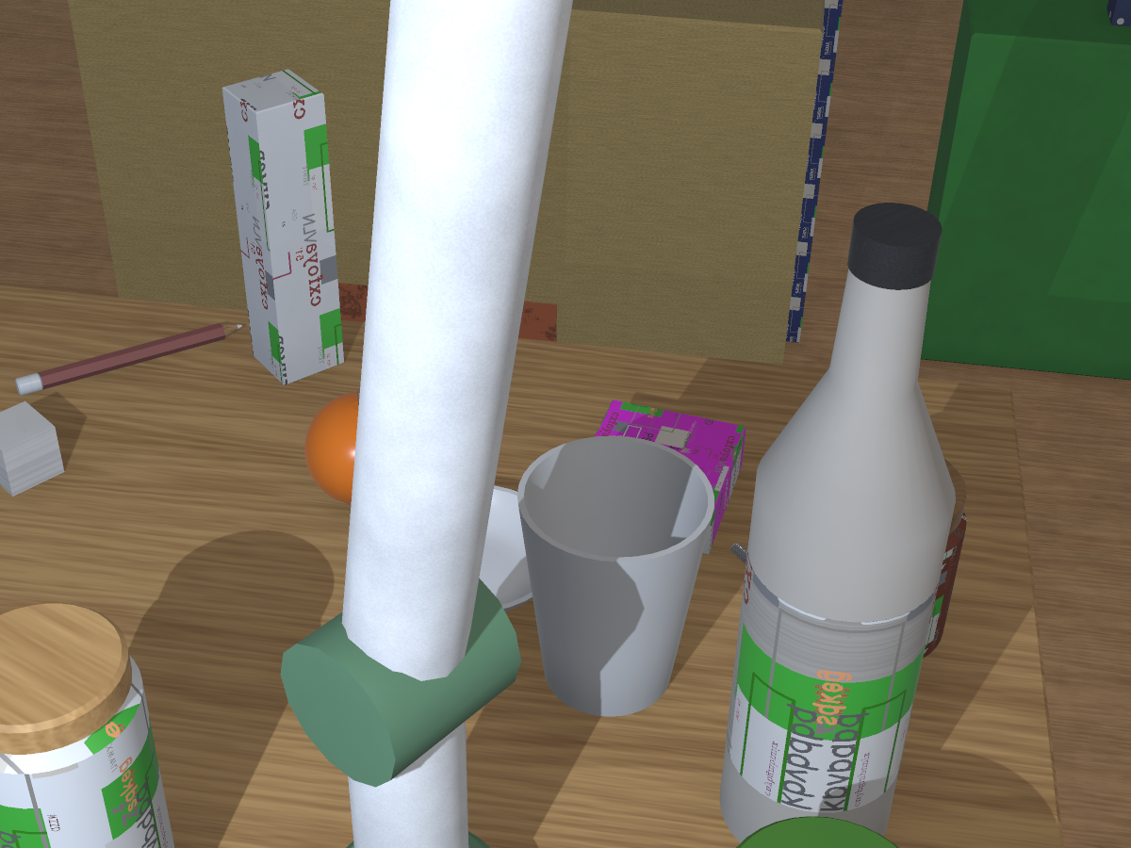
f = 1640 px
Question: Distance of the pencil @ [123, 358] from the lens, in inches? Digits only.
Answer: 39.3

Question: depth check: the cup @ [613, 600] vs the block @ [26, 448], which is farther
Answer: block

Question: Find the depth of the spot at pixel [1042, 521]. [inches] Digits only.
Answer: 84.8

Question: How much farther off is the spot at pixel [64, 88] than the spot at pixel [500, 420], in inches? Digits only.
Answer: 103.4

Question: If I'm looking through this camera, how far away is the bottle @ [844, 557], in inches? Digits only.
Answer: 23.8

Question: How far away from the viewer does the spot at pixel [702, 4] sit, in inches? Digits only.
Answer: 74.1

